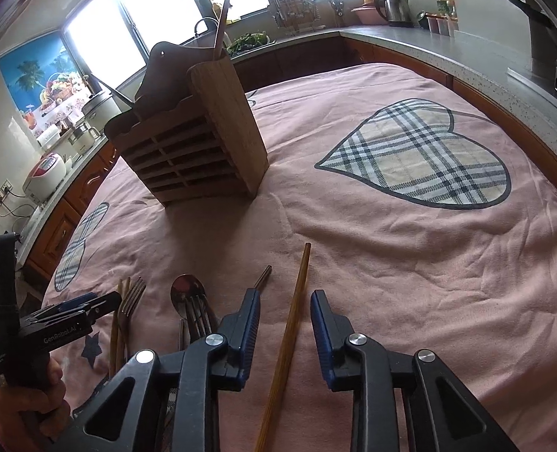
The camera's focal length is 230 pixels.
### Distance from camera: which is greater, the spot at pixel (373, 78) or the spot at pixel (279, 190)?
the spot at pixel (373, 78)

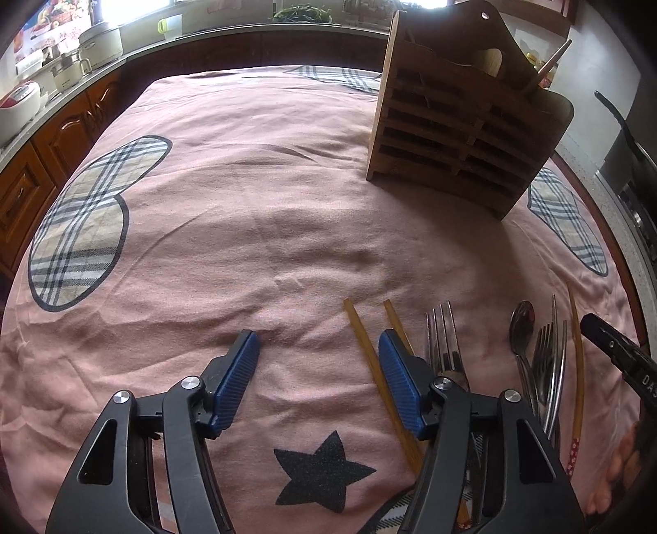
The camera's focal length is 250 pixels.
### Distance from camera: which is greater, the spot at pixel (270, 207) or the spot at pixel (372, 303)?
the spot at pixel (270, 207)

